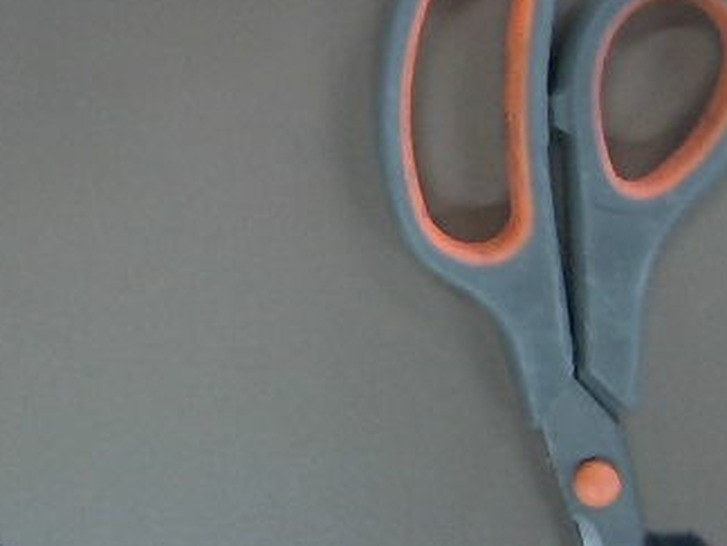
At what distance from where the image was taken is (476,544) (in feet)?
0.80

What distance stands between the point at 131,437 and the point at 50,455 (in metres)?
0.02

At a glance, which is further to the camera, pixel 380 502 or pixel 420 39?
pixel 380 502

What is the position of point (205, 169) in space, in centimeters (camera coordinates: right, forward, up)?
(-3.3, 21.6, 2.2)

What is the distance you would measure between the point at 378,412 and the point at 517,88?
0.08 meters

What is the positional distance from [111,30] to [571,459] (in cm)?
13.3

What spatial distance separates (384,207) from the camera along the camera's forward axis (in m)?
0.22

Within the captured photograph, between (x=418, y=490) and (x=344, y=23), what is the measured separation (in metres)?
0.10

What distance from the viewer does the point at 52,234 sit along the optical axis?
0.22m

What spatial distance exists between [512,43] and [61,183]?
0.319ft

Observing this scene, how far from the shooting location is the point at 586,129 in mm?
215

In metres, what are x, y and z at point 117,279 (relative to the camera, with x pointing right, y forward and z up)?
(-0.052, 0.220, -0.002)

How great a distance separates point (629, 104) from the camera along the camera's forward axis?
0.22 m

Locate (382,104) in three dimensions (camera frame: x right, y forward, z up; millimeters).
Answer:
(4, 212, 34)

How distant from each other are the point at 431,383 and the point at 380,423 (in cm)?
1.4

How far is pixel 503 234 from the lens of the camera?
221mm

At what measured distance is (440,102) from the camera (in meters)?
0.22

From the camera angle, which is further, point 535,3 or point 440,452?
point 440,452

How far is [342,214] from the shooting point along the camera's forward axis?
0.728ft

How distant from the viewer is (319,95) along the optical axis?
0.21 m
